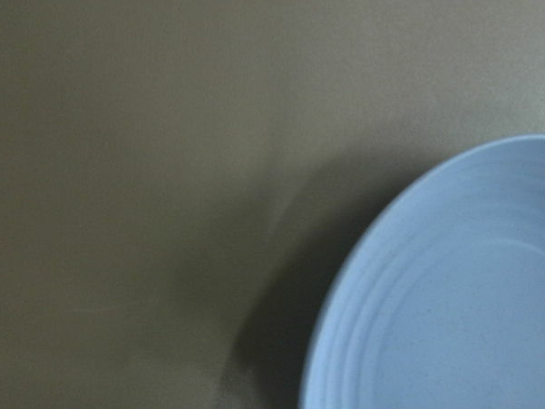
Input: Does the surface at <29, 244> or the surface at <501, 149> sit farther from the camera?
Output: the surface at <501, 149>
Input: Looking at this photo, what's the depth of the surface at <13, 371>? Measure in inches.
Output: around 5.7 inches
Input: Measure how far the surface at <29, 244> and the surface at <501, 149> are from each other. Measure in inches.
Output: around 7.2 inches
